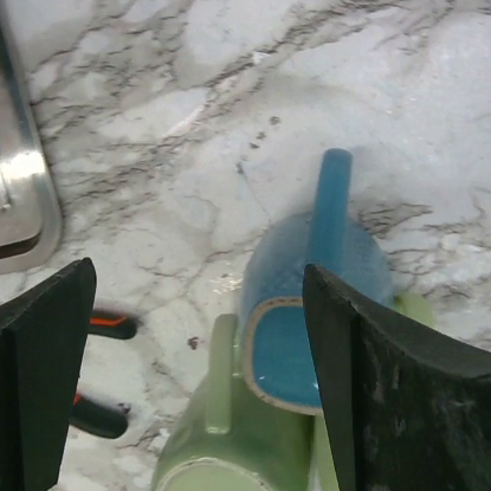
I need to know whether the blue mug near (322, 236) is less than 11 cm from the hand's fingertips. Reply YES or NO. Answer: YES
